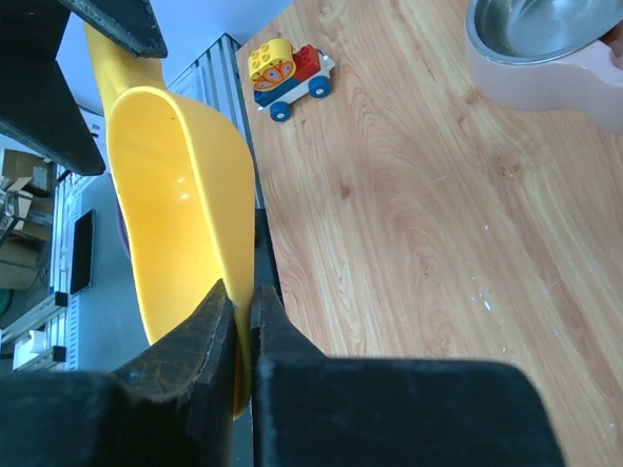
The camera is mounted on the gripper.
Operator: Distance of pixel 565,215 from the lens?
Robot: 38.9 centimeters.
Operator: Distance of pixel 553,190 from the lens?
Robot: 39.9 centimeters.
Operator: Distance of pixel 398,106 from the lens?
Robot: 51.5 centimeters.
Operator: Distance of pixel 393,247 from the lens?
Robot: 47.1 centimeters.
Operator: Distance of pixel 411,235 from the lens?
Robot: 46.4 centimeters.
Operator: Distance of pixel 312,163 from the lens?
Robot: 56.8 centimeters.
